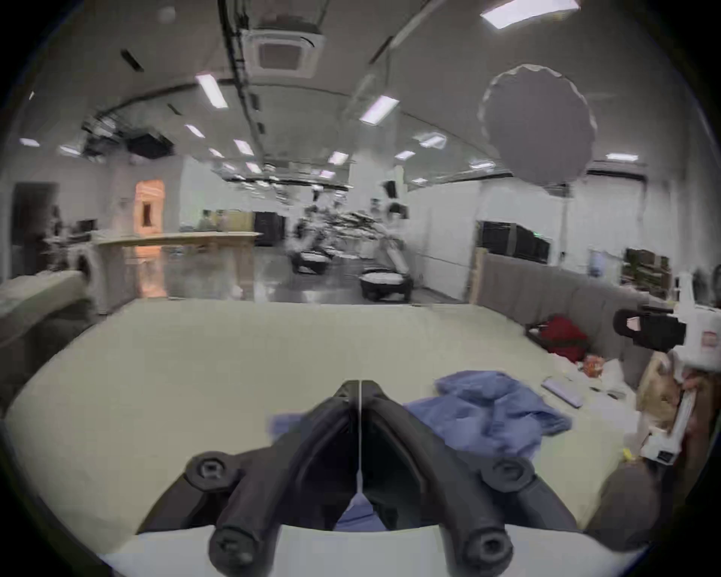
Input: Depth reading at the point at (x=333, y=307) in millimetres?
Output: ~1016 mm.
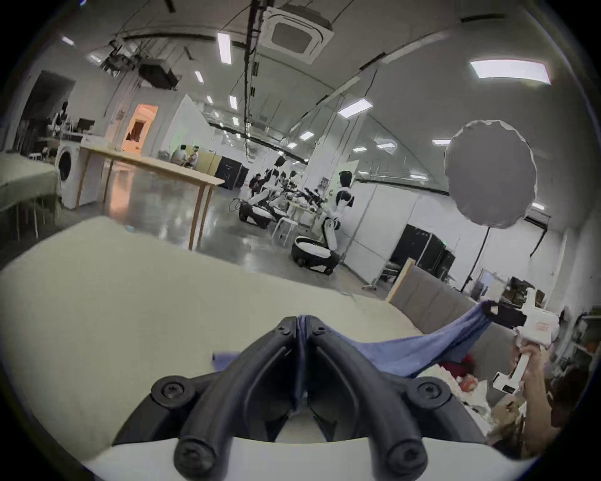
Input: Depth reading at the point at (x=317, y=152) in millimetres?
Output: ~5581 mm.
